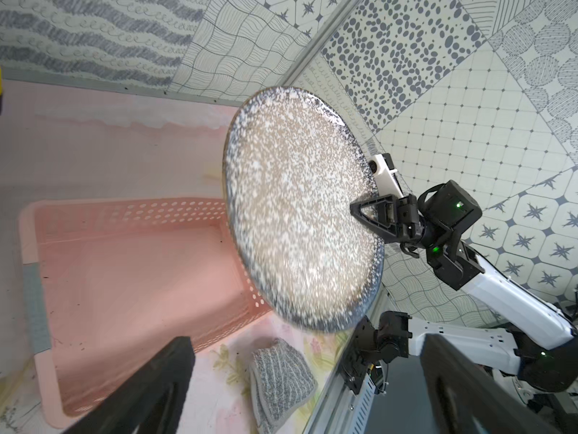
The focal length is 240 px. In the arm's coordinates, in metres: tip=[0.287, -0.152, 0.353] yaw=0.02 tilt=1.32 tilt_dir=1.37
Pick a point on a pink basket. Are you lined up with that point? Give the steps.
Pink basket: at (135, 275)
Spot straight below the gripper: (117, 427)
Error right in the picture ~ -0.056 m, after correcting for the viewing angle (in raw pixels, the point is right of the landing spot)
Error up in the picture ~ 0.161 m
Picture right, in the arm's axes = (cos(yaw), sin(yaw)) = (cos(0.02), sin(0.02)) = (1.000, 0.020)
Picture up, in the arm's axes = (-sin(yaw), cos(yaw)) = (-0.020, 1.000)
Move = error right * picture right + error up * picture up = -0.056 * (1.000, 0.020) + 0.161 * (-0.020, 1.000) = (-0.059, 0.160) m
New position = tip + move = (0.287, -0.152) + (-0.059, 0.160) = (0.228, 0.008) m
Length of the move = sqrt((-0.059)**2 + 0.160**2) = 0.171 m
Lined up (within 0.02 m)? 0.171 >= 0.02, so no
